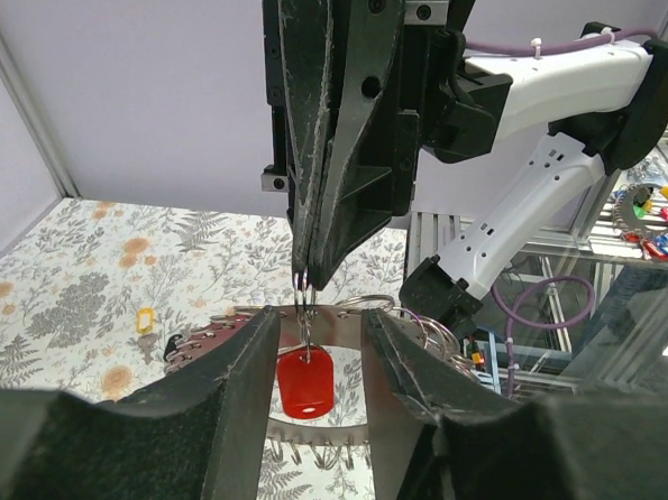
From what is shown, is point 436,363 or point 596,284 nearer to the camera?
point 436,363

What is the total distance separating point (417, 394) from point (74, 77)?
905 mm

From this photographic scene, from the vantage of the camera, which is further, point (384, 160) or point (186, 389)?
point (384, 160)

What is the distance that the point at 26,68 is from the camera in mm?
773

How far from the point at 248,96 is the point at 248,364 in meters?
0.72

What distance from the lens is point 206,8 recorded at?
2.180 ft

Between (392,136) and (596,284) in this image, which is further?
(596,284)

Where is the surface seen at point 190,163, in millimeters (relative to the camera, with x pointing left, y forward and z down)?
(280, 849, -169)

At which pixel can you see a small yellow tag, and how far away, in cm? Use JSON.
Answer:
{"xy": [144, 320], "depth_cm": 64.9}

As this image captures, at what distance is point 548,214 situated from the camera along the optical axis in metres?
0.48

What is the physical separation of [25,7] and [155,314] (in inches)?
21.38

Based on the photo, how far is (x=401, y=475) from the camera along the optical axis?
70mm

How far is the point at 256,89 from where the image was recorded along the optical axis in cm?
73.5

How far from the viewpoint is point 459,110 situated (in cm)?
28.8

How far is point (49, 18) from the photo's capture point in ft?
2.33

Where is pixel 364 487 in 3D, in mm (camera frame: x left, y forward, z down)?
(-33, 471, 261)

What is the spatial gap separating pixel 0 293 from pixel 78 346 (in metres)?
0.21

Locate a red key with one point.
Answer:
(305, 386)

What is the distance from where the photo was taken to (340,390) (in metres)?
0.56
